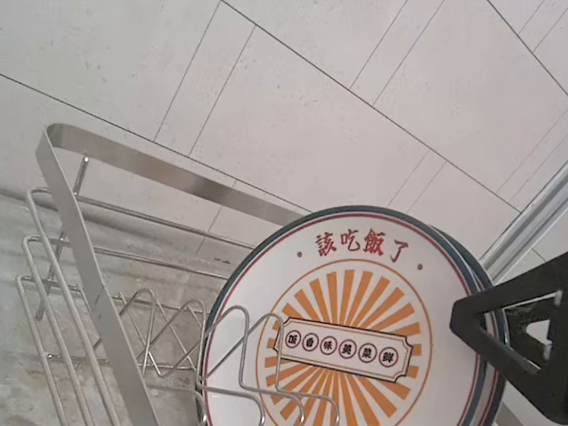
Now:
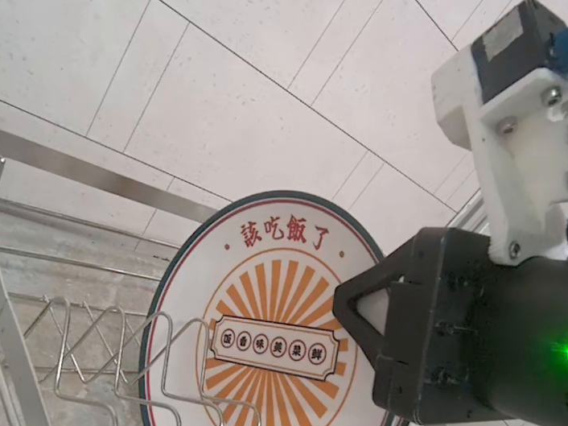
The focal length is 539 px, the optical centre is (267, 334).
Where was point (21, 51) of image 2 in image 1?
[96, 60]
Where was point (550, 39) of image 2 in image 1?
moved
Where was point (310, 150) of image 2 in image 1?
[370, 150]
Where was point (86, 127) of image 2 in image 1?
[155, 132]
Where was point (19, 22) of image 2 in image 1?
[96, 31]
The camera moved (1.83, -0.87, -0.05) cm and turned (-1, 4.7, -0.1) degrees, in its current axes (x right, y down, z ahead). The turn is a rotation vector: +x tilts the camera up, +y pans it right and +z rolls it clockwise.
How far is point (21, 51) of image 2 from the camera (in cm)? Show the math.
Match in image 1: (96, 60)
Lens distortion: small, but non-square pixels can throw off triangulation
Depth ≈ 40.5 cm
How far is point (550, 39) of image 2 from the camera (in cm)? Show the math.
Match in image 1: it moved, so can't triangulate
Depth ≈ 19.2 cm
